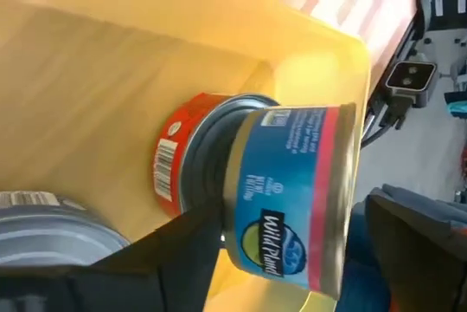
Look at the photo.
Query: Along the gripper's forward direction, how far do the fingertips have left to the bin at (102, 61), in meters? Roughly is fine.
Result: Looks like 0.03 meters.
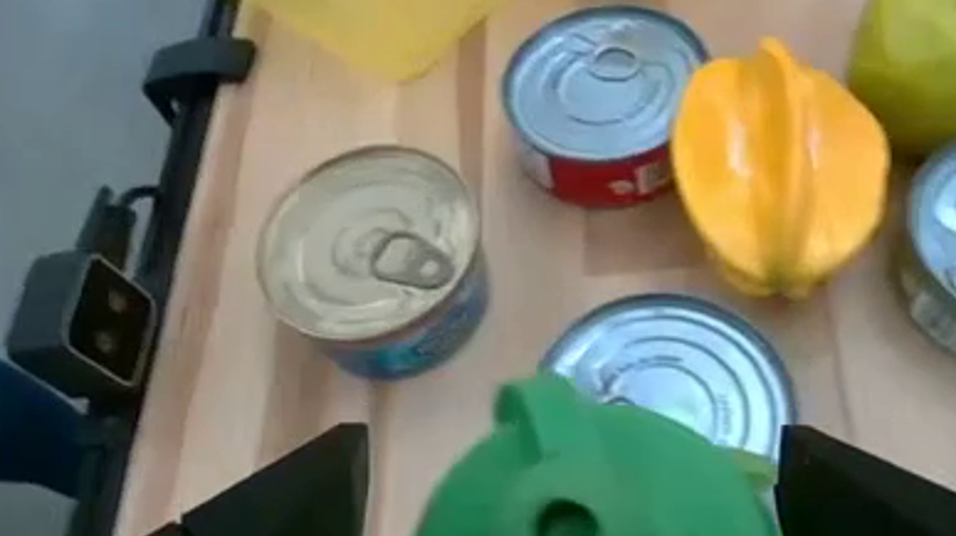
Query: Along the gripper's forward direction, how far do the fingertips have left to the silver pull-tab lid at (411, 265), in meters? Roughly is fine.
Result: Looks like 0.19 meters.
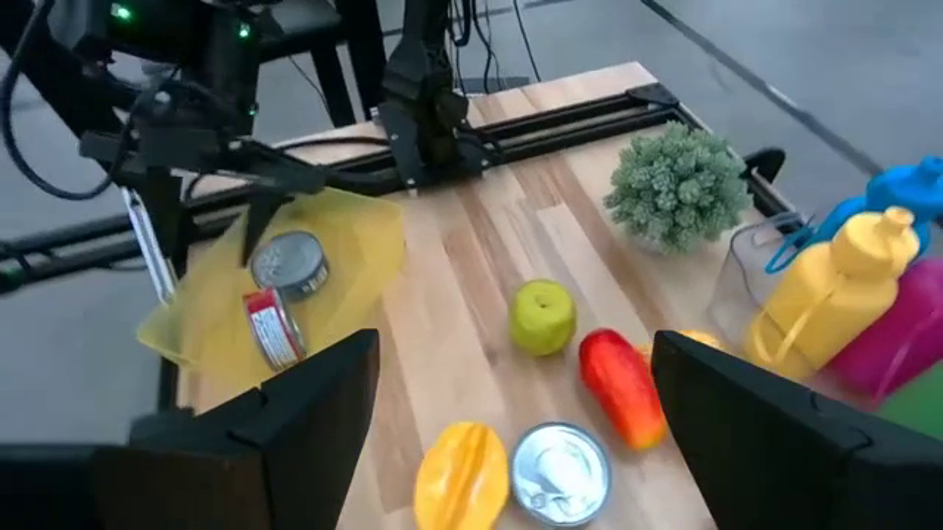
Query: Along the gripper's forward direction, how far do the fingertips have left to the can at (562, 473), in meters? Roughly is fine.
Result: Looks like 0.22 meters.
